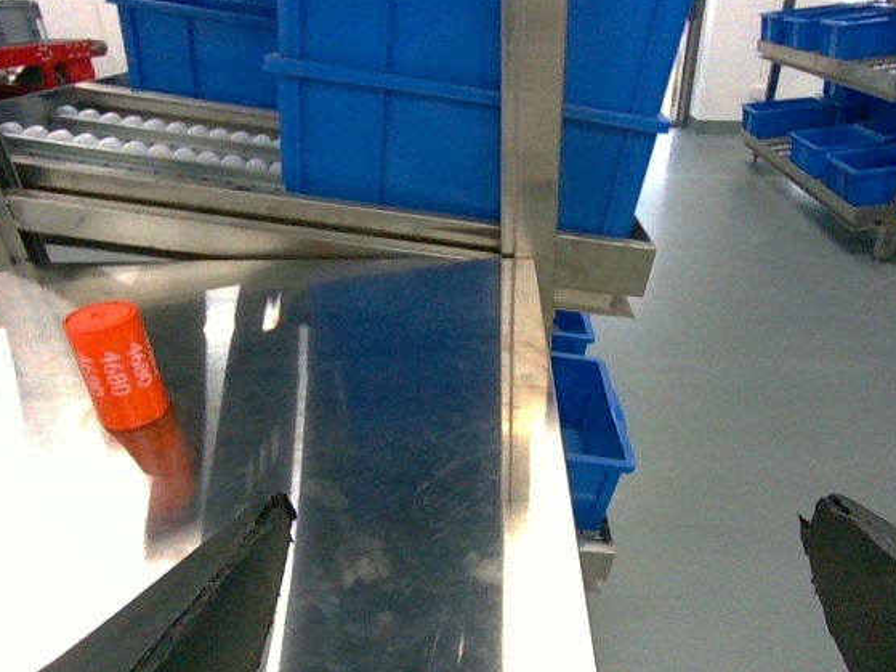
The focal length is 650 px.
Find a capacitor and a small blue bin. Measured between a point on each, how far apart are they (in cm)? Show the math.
Capacitor: pixel (116, 369), depth ≈ 44.3 cm
Small blue bin: pixel (589, 427), depth ≈ 131.4 cm
Offset across the image ≈ 47.8 cm
Depth offset = 131.4 - 44.3 = 87.1 cm
Distance = √(offset across the image² + depth offset²) = √(47.8² + 87.1²) = 99.4 cm
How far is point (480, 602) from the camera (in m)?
0.336
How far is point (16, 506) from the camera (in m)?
0.398
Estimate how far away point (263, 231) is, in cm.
75.8
